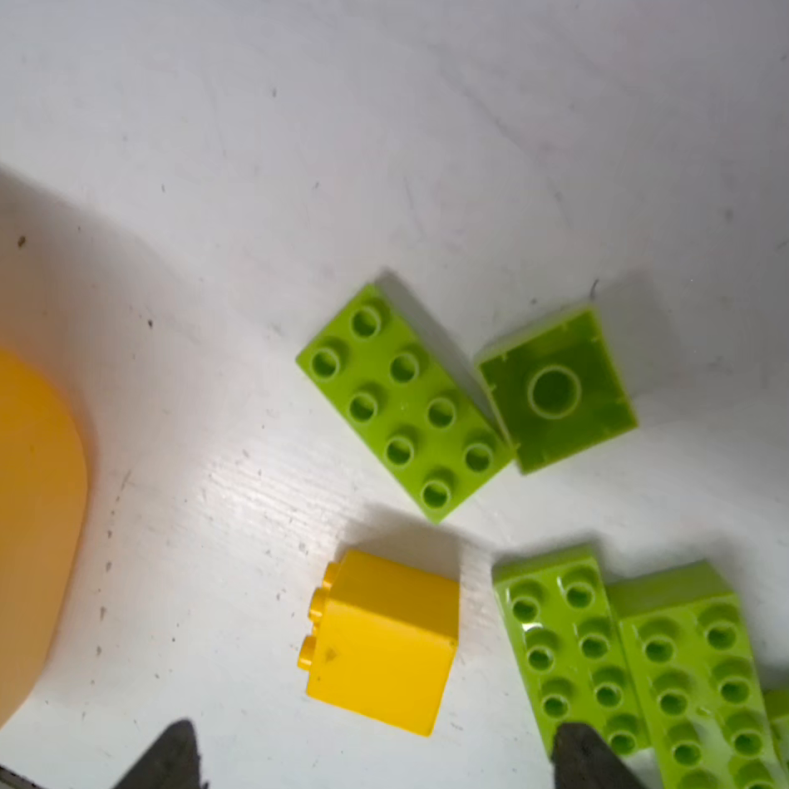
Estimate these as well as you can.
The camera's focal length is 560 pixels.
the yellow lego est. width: 4.2 centimeters
